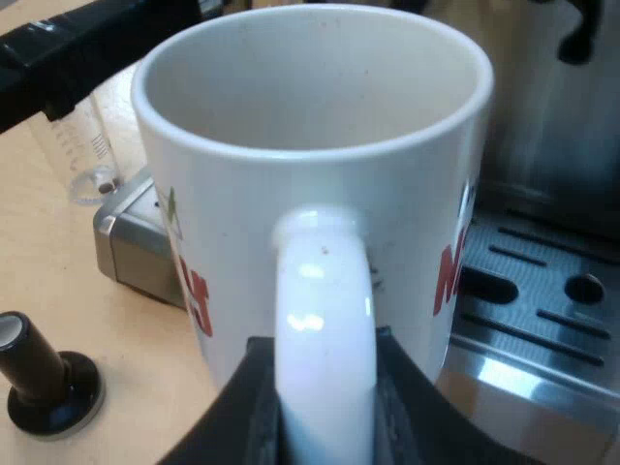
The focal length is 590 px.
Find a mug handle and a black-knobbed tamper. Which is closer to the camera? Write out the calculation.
Mug handle: pixel (325, 349), depth ~ 9.1 cm
Black-knobbed tamper: pixel (56, 391), depth ~ 31.4 cm
Depths: 9.1 < 31.4
Closer: mug handle
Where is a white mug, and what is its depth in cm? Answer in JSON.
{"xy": [311, 131], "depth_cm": 18.7}
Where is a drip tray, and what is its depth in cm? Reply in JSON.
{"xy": [533, 367], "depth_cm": 26.5}
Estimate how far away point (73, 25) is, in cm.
21.6
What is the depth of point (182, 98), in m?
0.158
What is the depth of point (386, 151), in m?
0.117
